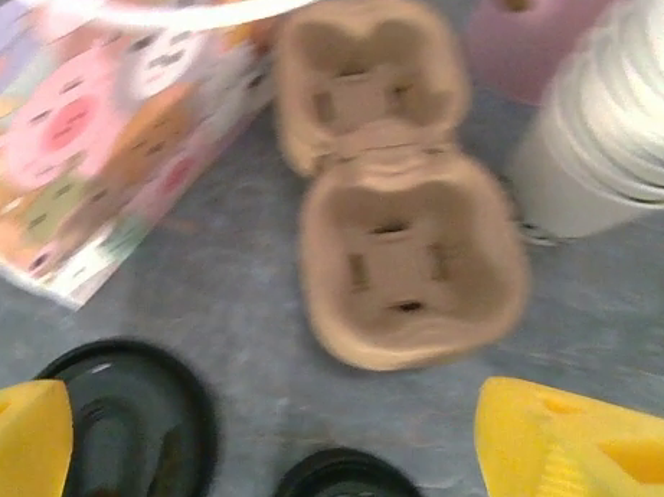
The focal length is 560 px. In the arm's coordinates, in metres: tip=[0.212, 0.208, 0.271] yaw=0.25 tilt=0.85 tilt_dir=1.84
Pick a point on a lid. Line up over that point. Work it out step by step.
Lid: pixel (343, 496)
Going straight down, the gripper lands at: (279, 423)
Offset right in the image ~ 0.032 m
Offset up in the image ~ -0.034 m
Image right, in the arm's axes = (cos(yaw), sin(yaw)) = (cos(0.25), sin(0.25)) = (0.969, 0.247)
Image up, in the arm's axes = (-sin(yaw), cos(yaw)) = (-0.247, 0.969)
Move = offset right * image right + offset up * image up = 0.032 * (0.969, 0.247) + (-0.034) * (-0.247, 0.969) = (0.039, -0.025) m
New position = tip + move = (0.212, 0.208) + (0.039, -0.025) = (0.251, 0.183) m
Length of the move = sqrt(0.039**2 + (-0.025)**2) = 0.046 m
Lined up to begin with (within 0.02 m)? 0.046 >= 0.02, so no
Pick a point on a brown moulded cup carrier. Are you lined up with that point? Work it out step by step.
Brown moulded cup carrier: pixel (414, 262)
Going straight down, the gripper lands at: (279, 423)
Offset right in the image ~ 0.077 m
Offset up in the image ~ 0.085 m
Image right, in the arm's axes = (cos(yaw), sin(yaw)) = (cos(0.25), sin(0.25)) = (0.969, 0.247)
Image up, in the arm's axes = (-sin(yaw), cos(yaw)) = (-0.247, 0.969)
Move = offset right * image right + offset up * image up = 0.077 * (0.969, 0.247) + 0.085 * (-0.247, 0.969) = (0.054, 0.101) m
New position = tip + move = (0.212, 0.208) + (0.054, 0.101) = (0.266, 0.309) m
Length of the move = sqrt(0.054**2 + 0.101**2) = 0.115 m
Lined up (within 0.02 m)? 0.115 >= 0.02, so no
